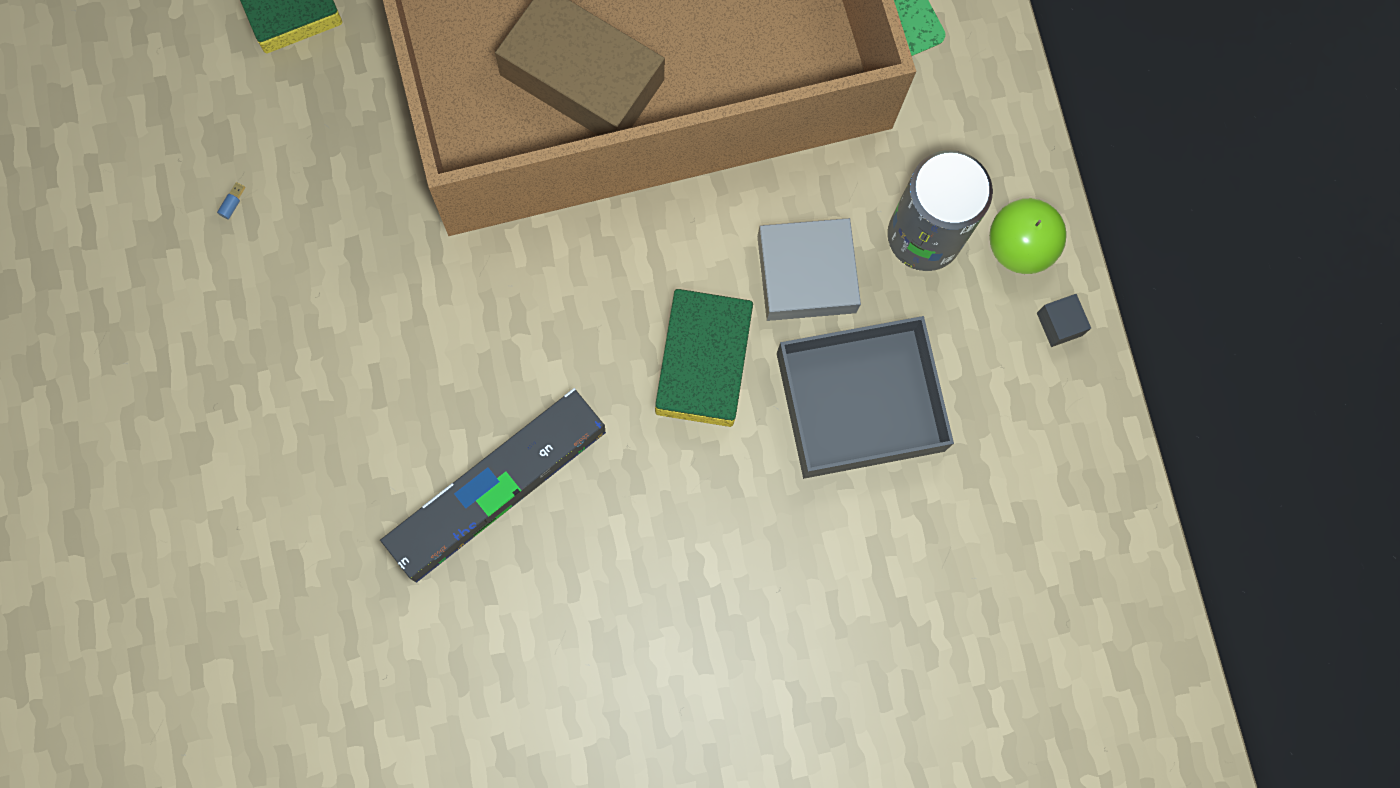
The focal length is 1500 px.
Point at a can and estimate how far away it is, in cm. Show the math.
Location: (939, 210)
Opposite edges: (903, 193), (974, 228)
Size in the image = sqrt((974 - 903)**2 + (228 - 193)**2) = 79 px
Real size ~ 6.3 cm
Depth = focal length * real size / size in the image = 1500 * 6.3 / 79 = 119.6 cm
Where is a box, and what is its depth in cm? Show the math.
Location: (493, 486)
Opposite edges: (397, 561), (591, 409)
Size in the image = sqrt((591 - 397)**2 + (561 - 409)**2) = 246 px
Real size ~ 19.7 cm
Depth = focal length * real size / size in the image = 1500 * 19.7 / 246 = 120.1 cm
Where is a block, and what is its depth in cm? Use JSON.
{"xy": [1063, 320], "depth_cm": 126.4}
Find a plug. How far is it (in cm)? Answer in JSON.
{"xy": [231, 201], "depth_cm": 127.5}
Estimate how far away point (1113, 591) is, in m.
1.244
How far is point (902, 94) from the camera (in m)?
1.248
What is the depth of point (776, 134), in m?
1.260
